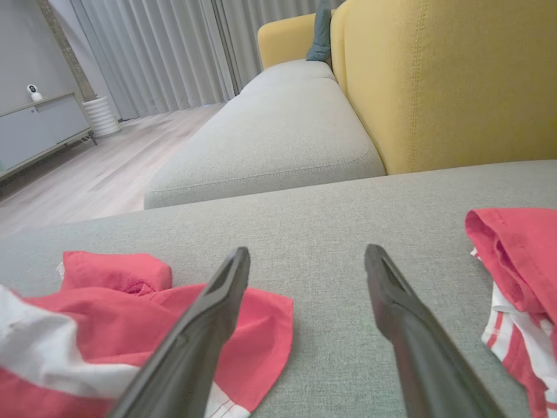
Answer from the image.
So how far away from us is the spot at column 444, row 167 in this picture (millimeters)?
508 millimeters
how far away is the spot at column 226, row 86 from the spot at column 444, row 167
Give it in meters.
3.584 meters
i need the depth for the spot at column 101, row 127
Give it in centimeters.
318.3 centimeters
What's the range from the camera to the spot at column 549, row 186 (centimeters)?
31.0 centimeters
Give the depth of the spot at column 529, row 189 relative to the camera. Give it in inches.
12.2 inches
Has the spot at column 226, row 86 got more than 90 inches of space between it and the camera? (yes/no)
yes
